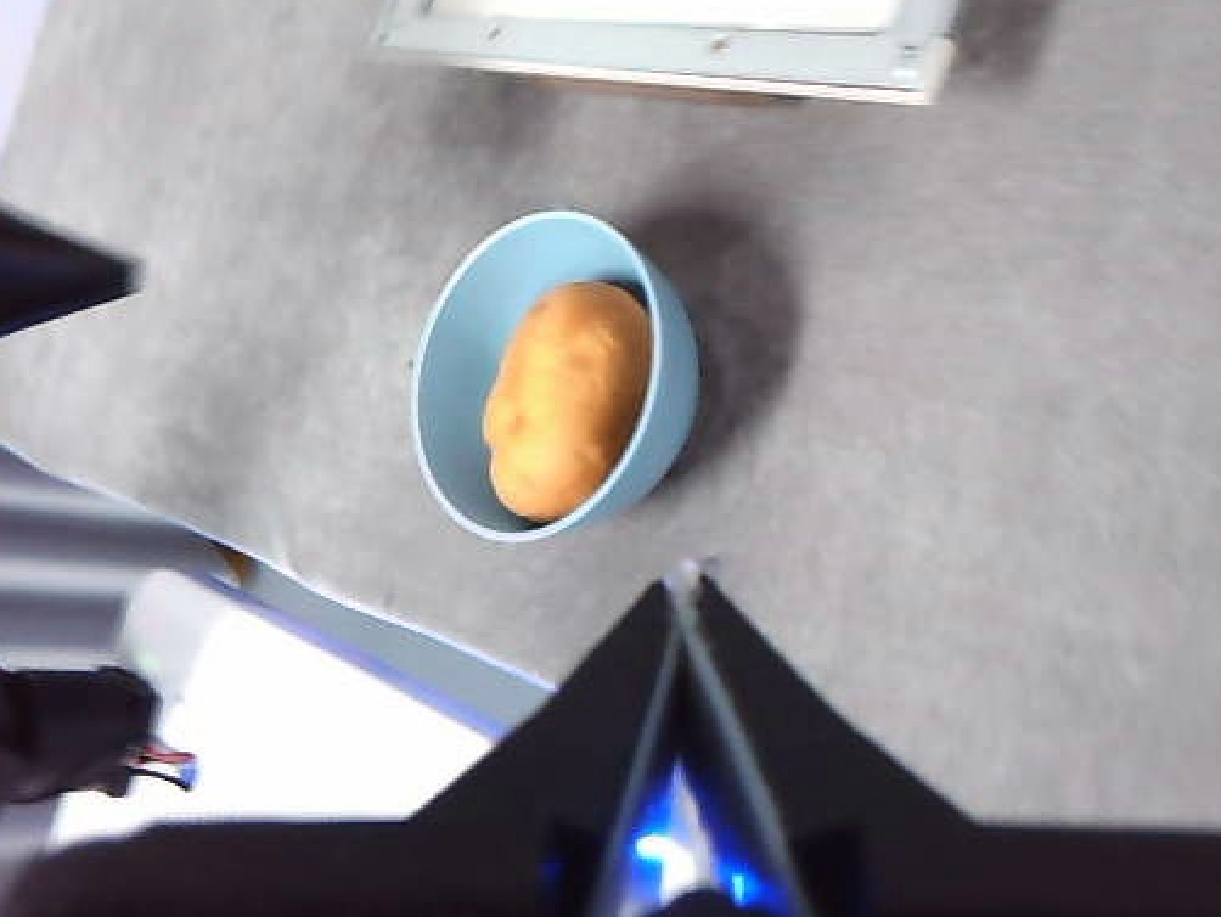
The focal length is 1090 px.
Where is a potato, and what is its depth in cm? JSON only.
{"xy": [565, 397], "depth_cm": 38.1}
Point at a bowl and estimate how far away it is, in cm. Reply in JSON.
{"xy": [550, 249], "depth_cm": 42.0}
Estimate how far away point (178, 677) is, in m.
0.58
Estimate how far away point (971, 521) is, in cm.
34.9
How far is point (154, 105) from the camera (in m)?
0.72
